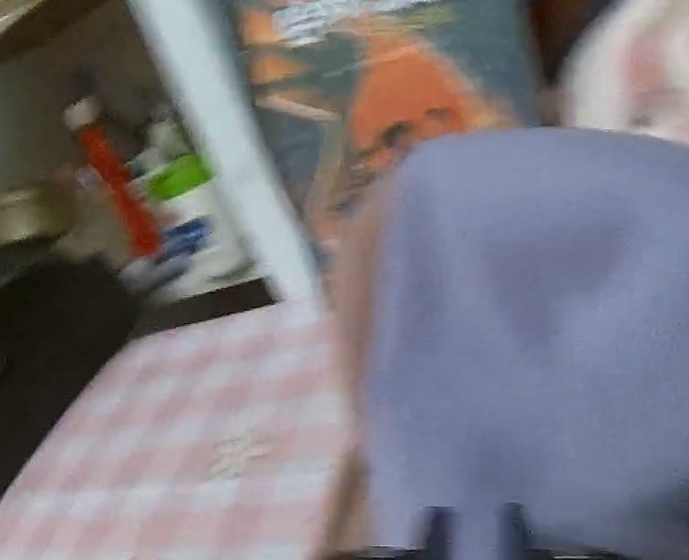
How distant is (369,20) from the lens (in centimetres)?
35.9

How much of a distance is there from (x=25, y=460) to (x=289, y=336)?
0.223 m

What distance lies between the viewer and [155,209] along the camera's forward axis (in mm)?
560

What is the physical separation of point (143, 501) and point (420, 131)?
0.249 meters

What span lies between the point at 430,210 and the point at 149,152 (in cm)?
53.8

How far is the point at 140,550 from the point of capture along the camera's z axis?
313 mm

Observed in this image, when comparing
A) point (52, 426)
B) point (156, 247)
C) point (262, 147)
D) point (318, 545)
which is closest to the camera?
point (318, 545)

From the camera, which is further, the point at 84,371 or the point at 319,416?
the point at 84,371

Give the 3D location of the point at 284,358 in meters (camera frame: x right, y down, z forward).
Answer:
(-0.037, 0.047, 0.416)

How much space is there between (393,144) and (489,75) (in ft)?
0.229

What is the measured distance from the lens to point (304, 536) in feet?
0.904

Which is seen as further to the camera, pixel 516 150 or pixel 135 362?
pixel 135 362

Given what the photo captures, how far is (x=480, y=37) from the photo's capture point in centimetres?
32.5

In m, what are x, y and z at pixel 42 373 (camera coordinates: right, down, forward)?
(-0.237, 0.065, 0.490)

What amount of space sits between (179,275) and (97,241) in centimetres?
9.5

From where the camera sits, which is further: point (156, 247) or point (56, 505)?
point (156, 247)

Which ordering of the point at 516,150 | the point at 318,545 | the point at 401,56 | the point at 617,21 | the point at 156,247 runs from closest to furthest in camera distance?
the point at 516,150 → the point at 318,545 → the point at 617,21 → the point at 401,56 → the point at 156,247

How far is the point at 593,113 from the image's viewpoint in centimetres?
33.4

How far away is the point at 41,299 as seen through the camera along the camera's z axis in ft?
1.814

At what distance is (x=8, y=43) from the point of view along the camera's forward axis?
24.88 inches

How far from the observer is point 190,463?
0.361 metres

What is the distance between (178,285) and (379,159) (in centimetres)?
29.9

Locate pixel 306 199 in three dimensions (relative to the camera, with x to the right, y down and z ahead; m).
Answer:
(-0.024, -0.050, 0.425)
